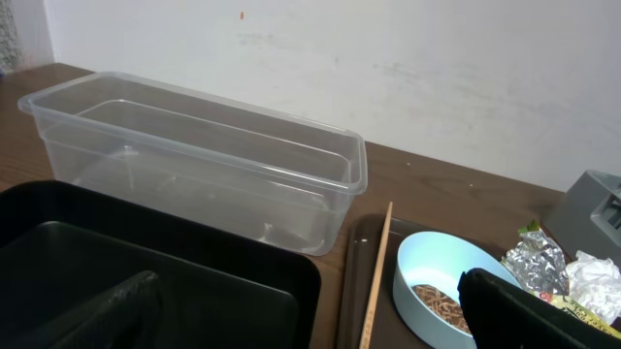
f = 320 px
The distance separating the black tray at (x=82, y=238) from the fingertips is 27.7 centimetres.
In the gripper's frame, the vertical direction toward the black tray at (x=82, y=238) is down.
